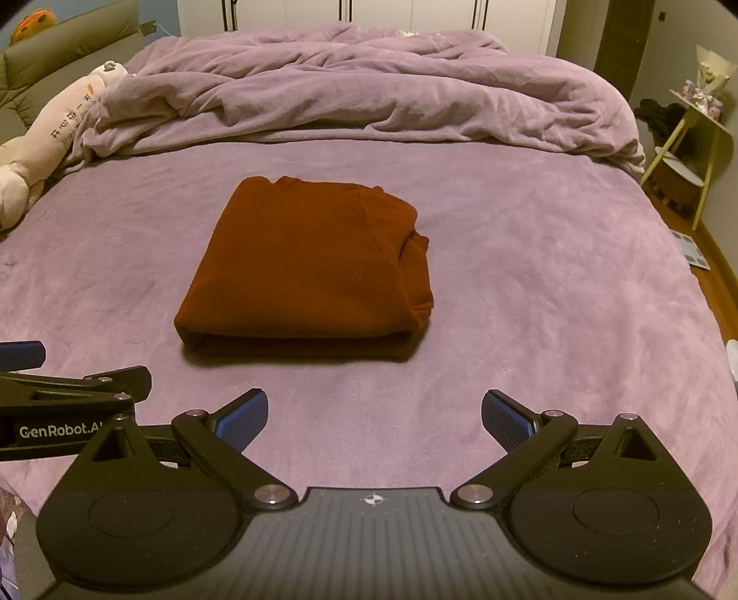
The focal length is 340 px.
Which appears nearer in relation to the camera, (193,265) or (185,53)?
(193,265)

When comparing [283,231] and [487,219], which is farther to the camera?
[487,219]

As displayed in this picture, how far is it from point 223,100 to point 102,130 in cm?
36.6

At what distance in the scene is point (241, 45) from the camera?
64.0 centimetres

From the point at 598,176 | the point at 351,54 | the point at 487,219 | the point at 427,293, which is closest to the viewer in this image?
the point at 427,293

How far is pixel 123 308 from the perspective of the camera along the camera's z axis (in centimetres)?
33.7

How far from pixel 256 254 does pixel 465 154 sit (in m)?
0.429

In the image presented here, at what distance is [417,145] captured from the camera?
1.893 ft

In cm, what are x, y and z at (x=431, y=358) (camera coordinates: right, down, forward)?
(5.3, 4.3, 30.7)

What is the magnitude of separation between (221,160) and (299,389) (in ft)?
1.592

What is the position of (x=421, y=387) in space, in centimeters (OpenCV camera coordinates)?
(4.1, 6.5, 28.9)

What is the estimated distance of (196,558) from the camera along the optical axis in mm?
34

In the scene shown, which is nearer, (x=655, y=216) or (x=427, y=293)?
(x=427, y=293)

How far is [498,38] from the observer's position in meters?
1.491

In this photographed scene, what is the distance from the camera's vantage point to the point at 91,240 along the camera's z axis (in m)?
0.418

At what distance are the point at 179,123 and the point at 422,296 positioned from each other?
2.252 feet

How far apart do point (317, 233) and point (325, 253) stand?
1.42 inches

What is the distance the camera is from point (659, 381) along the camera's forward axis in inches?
10.74

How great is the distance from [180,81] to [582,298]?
0.849m

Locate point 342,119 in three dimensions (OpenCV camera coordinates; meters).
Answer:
(-0.058, -0.361, 0.579)

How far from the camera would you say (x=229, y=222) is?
0.358 meters

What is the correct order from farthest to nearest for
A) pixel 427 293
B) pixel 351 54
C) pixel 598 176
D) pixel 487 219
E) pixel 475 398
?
pixel 351 54, pixel 598 176, pixel 487 219, pixel 427 293, pixel 475 398

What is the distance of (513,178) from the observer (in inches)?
19.76
